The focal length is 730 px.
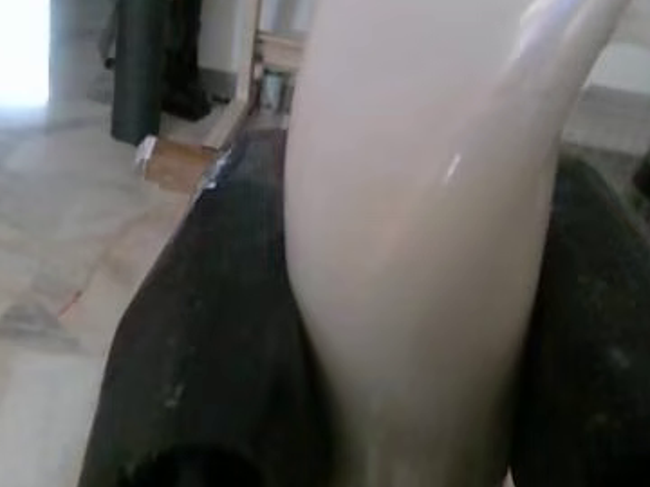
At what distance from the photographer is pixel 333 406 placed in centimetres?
6.5

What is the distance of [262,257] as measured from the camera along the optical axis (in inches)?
2.56

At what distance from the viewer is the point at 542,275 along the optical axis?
0.221 ft

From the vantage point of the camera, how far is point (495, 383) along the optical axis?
6.4 cm

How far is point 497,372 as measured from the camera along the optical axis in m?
0.063

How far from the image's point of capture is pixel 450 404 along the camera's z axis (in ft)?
0.206

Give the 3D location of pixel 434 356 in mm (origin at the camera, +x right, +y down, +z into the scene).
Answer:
(9, 9, 60)

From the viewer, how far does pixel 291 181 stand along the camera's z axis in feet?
0.205

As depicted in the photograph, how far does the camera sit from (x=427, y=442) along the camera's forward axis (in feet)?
0.212

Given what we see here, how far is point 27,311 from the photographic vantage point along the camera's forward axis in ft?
4.018

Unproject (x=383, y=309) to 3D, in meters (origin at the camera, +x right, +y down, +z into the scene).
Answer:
(0.005, 0.005, 0.059)

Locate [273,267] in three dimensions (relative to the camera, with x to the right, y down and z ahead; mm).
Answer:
(-5, 2, 65)
